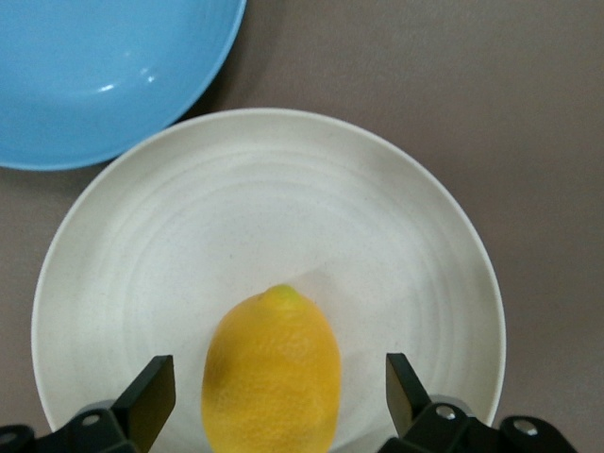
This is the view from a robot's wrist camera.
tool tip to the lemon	0.8 inches
